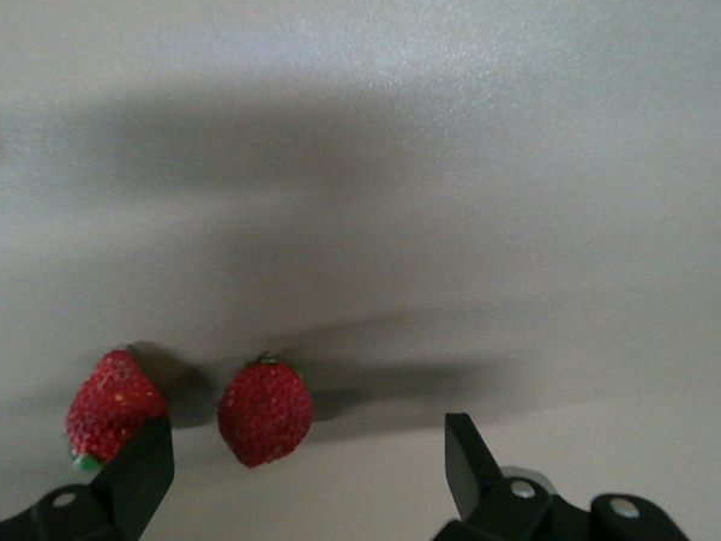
[INFO] camera-to-small red strawberry @ (266, 406) distance: 15 cm
[INFO] Image up/down needed from the gripper axis for the small red strawberry @ (266, 406): Up
